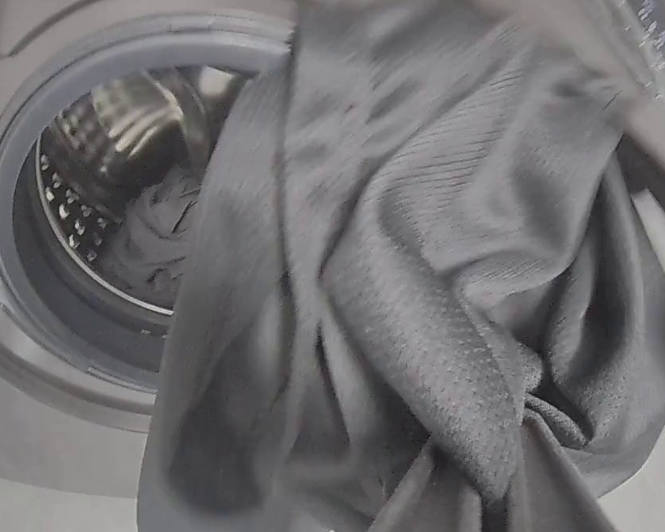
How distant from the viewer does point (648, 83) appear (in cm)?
22.2

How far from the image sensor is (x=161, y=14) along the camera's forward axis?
0.582 ft

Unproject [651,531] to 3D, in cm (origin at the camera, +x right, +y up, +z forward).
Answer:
(86.9, -88.6, 92.0)

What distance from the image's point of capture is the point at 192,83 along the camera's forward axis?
480mm

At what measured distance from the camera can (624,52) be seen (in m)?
0.204

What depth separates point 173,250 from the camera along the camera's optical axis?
1.414 ft

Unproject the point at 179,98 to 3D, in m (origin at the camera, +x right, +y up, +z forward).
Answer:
(-0.196, 0.192, 0.490)

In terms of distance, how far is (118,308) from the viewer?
0.390 metres

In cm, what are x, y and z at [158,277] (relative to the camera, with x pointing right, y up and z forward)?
(-18.0, -1.5, 44.1)

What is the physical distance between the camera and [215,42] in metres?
0.186

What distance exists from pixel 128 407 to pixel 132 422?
2.6 cm

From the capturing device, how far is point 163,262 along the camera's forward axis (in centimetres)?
43.5

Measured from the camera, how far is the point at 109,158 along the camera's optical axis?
0.489 metres
